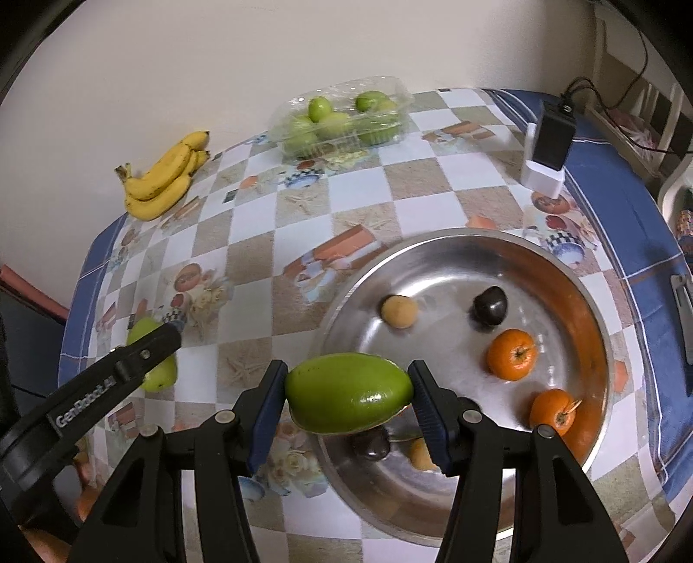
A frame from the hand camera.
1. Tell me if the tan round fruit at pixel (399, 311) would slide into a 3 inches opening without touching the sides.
yes
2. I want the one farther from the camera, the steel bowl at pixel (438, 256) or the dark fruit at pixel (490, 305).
Seen from the camera, of the steel bowl at pixel (438, 256) and the dark fruit at pixel (490, 305) the further one is the steel bowl.
